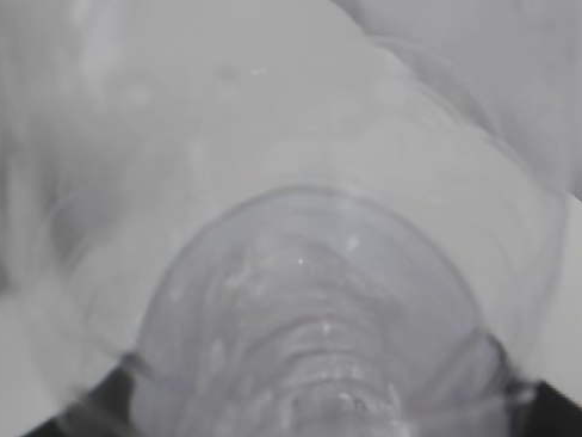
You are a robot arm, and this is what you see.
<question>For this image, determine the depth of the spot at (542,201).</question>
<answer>35.1 cm</answer>
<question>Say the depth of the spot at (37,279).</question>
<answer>26.6 cm</answer>
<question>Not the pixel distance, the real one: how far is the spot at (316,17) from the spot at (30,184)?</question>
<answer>21.7 cm</answer>
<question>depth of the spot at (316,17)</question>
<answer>39.9 cm</answer>
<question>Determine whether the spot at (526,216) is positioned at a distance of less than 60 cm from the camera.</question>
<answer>yes</answer>
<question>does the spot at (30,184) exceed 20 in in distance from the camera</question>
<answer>no</answer>
